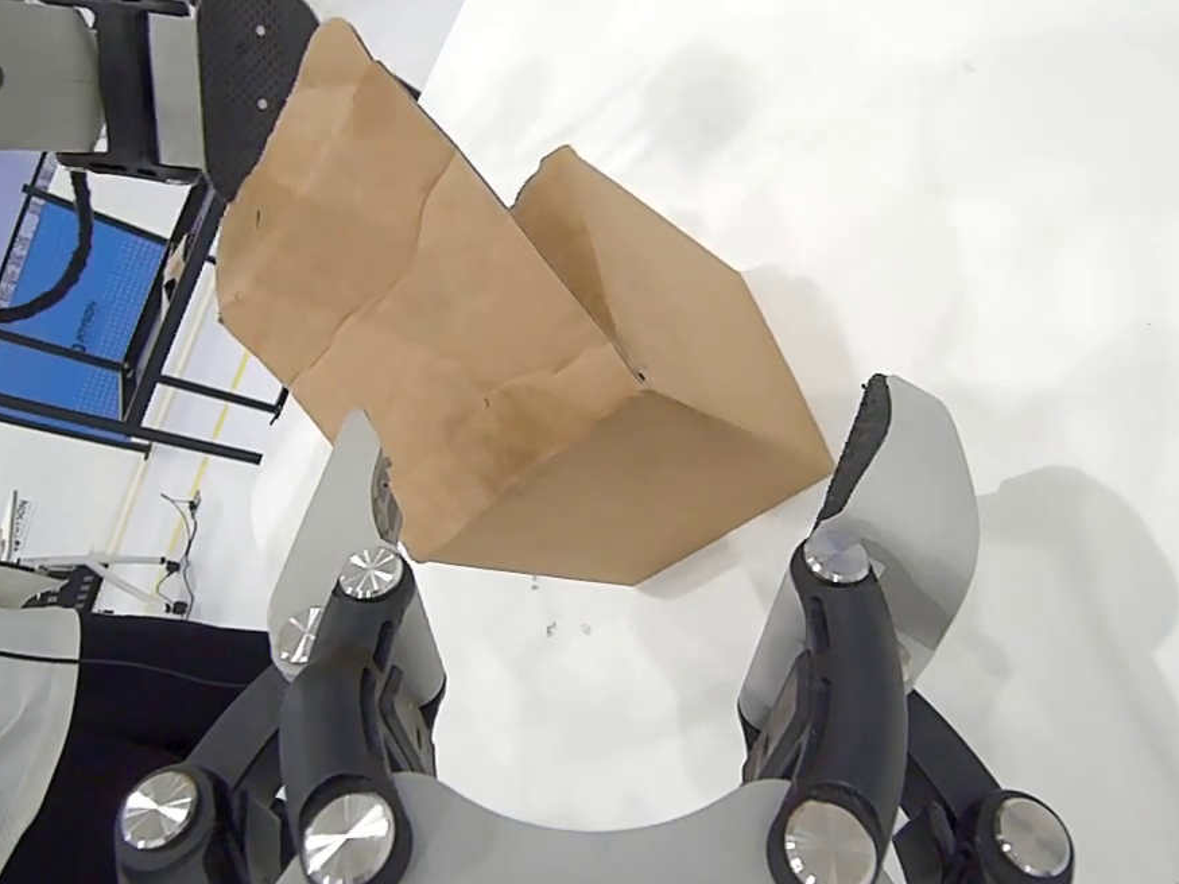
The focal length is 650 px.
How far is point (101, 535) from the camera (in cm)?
260.9
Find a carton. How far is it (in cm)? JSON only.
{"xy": [545, 380], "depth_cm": 12.6}
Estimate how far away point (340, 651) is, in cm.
7.9
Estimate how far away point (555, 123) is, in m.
0.336
